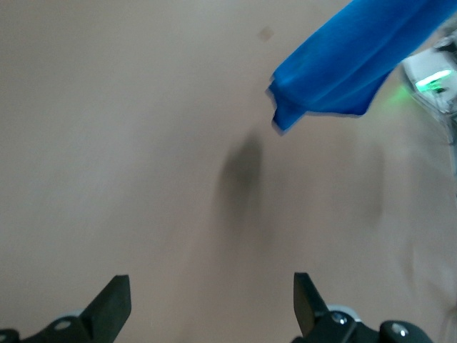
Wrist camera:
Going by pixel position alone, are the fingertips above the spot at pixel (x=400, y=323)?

yes

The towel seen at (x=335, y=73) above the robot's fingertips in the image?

yes

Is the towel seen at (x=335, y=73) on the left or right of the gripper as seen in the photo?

right

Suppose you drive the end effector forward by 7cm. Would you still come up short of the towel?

yes

